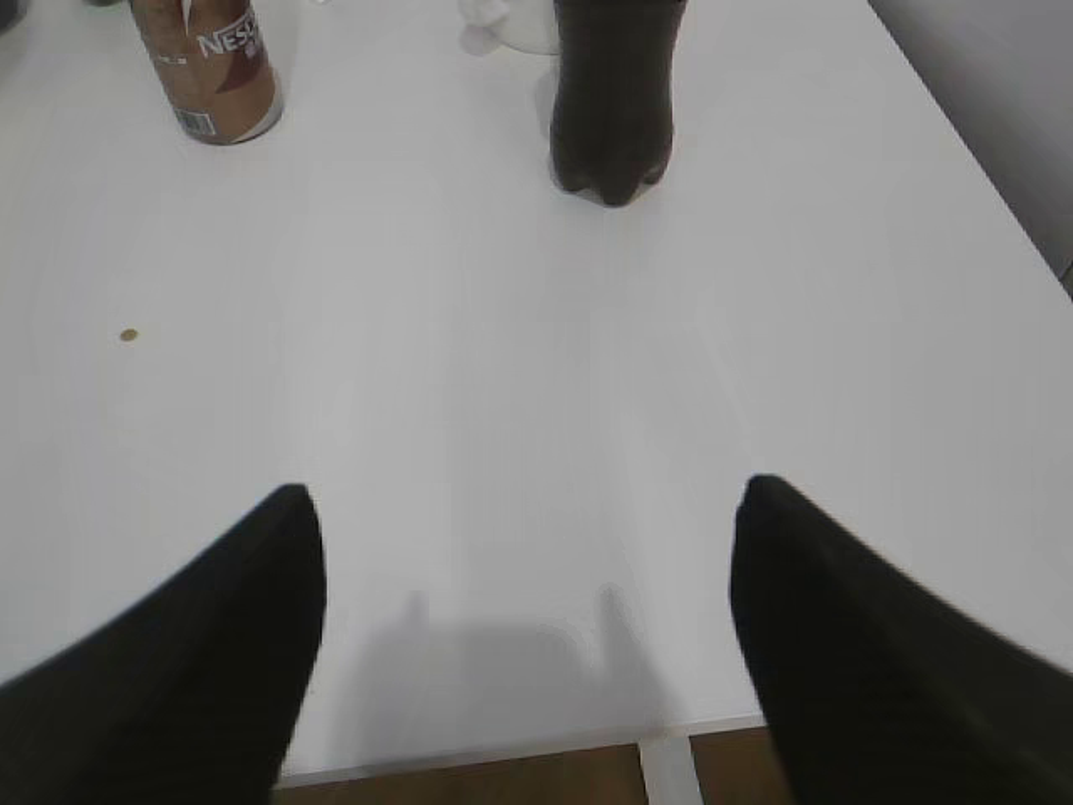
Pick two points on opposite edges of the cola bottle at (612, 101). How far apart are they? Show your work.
Real size ≈ 5.2 cm
Opposite edges: (557, 99), (671, 104)
Size in the image = √((671 - 557)² + (104 - 99)²) = 114 px
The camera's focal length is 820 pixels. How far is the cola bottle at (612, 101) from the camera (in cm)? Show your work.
Depth = focal length × real size / size in the image = 820 × 5.2 / 114 = 37.4 cm
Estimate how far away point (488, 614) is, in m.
0.291
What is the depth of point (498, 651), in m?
0.284
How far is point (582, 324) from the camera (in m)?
0.367
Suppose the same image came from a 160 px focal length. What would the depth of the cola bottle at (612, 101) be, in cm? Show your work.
Depth = focal length × real size / size in the image = 160 × 5.2 / 114 = 7.3 cm
